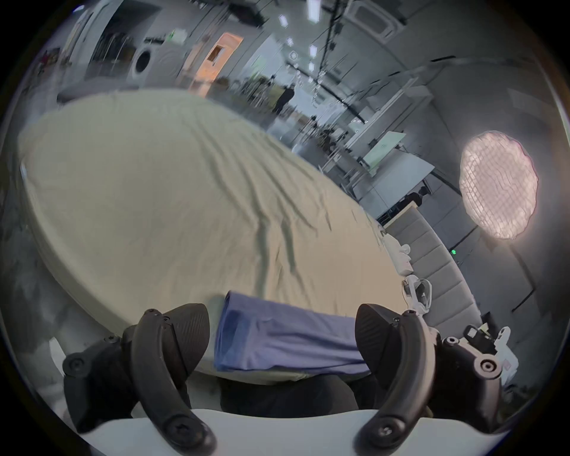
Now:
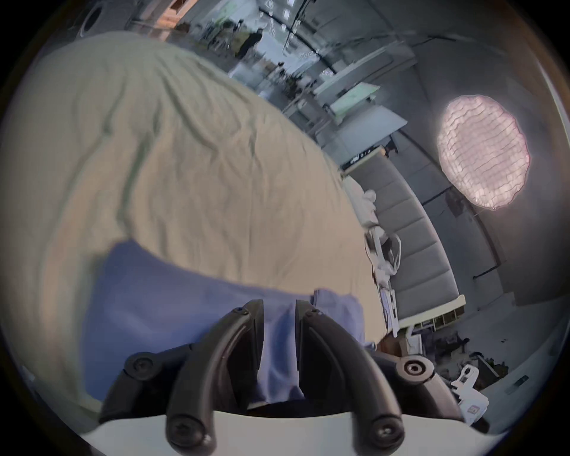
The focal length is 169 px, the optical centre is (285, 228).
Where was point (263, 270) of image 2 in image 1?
[348, 301]
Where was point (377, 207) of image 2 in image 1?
[412, 257]
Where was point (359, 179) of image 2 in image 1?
[396, 234]
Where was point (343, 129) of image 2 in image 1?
[377, 180]
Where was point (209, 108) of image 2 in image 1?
[299, 196]
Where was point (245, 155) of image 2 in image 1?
[327, 233]
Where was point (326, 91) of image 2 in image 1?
[357, 142]
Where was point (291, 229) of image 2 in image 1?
[357, 280]
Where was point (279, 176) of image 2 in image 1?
[346, 245]
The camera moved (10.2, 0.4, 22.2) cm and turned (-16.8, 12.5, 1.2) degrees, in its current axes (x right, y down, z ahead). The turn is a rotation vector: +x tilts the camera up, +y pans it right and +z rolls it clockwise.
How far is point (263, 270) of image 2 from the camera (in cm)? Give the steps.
In image 1: (348, 301)
Lens distortion: too large to triangulate
Depth by eye ~ 22.3 cm
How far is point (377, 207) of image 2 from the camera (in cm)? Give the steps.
In image 1: (412, 257)
Lens distortion: too large to triangulate
Depth by eye ~ 97.0 cm
